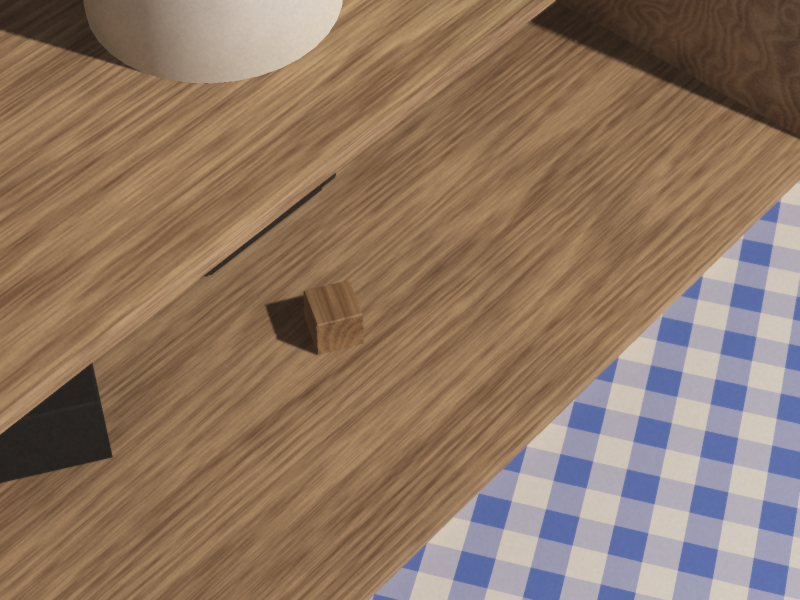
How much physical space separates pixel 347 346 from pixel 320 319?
0.062 feet

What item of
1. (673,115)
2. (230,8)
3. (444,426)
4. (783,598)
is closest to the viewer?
(230,8)

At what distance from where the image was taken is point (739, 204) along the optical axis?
2.175 ft

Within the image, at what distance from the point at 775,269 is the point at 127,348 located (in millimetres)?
251

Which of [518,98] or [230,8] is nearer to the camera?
[230,8]

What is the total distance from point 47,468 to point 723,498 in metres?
0.23

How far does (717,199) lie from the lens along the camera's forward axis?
66.5 centimetres

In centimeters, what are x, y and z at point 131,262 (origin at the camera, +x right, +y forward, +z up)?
(-5.9, 36.4, 0.8)

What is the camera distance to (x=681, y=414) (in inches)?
23.78

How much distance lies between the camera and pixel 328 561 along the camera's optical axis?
0.56 m

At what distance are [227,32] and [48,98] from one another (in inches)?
1.83

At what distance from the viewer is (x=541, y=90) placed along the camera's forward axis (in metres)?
0.70

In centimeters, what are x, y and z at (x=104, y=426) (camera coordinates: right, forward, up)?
(-10.1, 56.9, -4.3)

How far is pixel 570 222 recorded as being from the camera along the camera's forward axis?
656 millimetres

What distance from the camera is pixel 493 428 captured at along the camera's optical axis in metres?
0.59

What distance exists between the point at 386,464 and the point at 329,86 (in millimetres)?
213

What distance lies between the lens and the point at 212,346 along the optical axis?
2.021ft

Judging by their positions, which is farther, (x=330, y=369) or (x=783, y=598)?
(x=330, y=369)

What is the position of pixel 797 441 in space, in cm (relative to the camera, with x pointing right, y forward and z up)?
(14.2, 59.7, -5.1)

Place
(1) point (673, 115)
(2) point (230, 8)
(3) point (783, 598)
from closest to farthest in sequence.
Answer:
(2) point (230, 8) → (3) point (783, 598) → (1) point (673, 115)

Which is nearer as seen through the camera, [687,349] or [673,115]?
[687,349]

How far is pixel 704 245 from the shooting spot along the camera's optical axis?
64.9 cm
